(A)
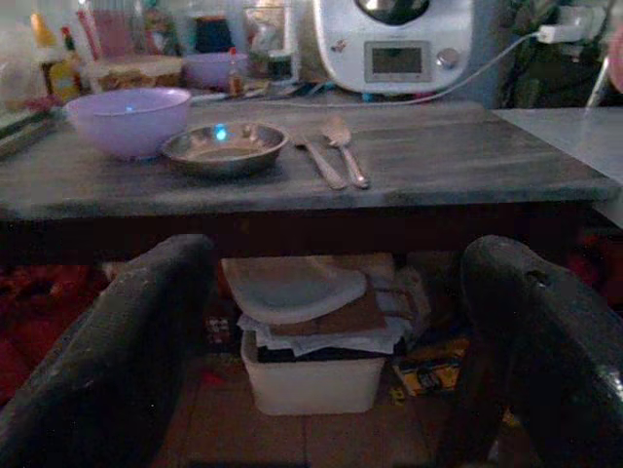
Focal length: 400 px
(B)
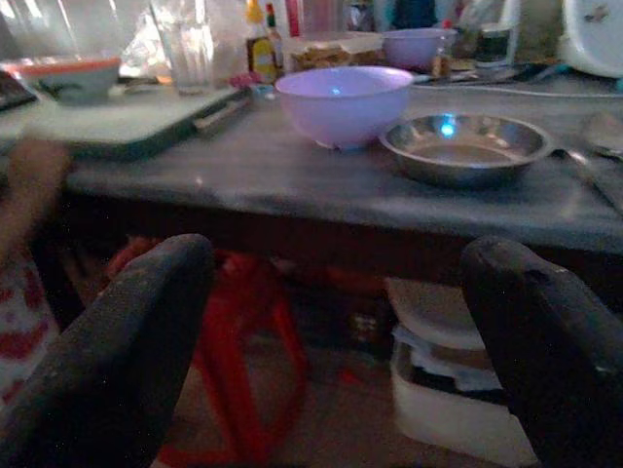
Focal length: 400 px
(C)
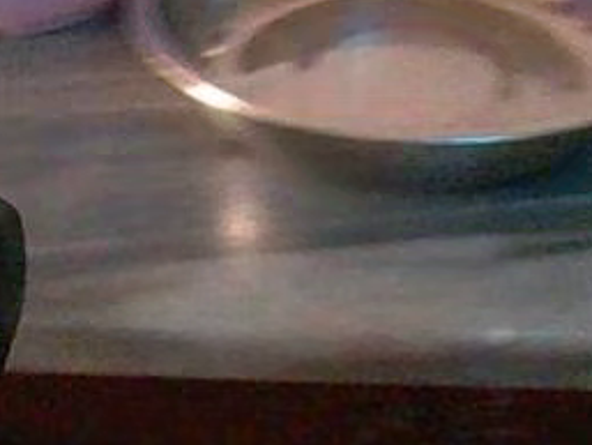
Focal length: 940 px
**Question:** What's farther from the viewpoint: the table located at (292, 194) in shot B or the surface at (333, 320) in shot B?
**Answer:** surface at (333, 320) in shot B

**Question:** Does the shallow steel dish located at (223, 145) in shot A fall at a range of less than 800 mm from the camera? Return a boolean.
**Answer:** true

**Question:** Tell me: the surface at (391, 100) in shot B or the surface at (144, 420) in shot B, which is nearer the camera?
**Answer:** surface at (144, 420) in shot B

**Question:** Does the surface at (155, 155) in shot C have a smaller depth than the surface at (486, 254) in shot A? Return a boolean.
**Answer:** false

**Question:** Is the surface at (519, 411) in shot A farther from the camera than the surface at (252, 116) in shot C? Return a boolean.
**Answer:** false

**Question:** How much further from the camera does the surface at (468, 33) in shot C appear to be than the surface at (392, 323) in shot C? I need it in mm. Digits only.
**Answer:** 75

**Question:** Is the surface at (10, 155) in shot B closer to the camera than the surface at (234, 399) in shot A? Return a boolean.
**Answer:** true

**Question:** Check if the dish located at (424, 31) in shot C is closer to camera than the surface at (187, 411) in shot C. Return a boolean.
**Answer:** false

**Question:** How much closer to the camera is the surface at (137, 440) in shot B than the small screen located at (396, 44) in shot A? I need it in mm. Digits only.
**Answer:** 667

